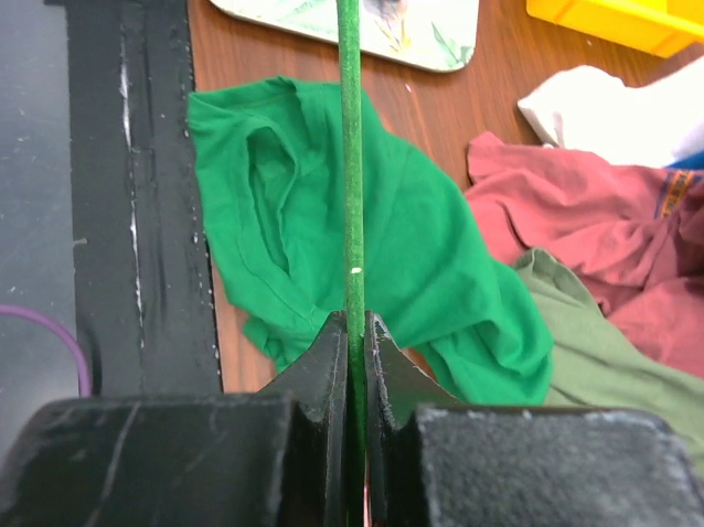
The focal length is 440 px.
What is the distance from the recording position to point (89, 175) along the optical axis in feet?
1.29

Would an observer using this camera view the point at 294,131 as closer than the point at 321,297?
No

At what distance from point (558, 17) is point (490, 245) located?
0.33 metres

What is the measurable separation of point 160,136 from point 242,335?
0.20 m

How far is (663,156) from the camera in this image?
1.483 ft

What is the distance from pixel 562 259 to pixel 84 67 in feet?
1.60

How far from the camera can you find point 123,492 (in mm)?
30

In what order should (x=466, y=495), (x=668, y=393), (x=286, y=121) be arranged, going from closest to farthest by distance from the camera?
1. (x=466, y=495)
2. (x=668, y=393)
3. (x=286, y=121)

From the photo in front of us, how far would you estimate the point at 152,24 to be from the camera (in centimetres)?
43.8

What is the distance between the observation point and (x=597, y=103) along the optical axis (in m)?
0.47

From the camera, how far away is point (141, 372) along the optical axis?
36.9cm

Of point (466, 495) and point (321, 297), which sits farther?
point (321, 297)

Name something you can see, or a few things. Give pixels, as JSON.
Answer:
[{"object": "wire", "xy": [352, 164]}]

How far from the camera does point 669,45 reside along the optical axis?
55.4 centimetres

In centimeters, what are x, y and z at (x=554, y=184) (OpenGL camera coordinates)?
(20.8, 8.1, -44.1)

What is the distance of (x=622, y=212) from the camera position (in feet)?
1.38

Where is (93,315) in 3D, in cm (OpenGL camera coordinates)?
(-22.0, -4.5, -36.9)

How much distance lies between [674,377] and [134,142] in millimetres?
526
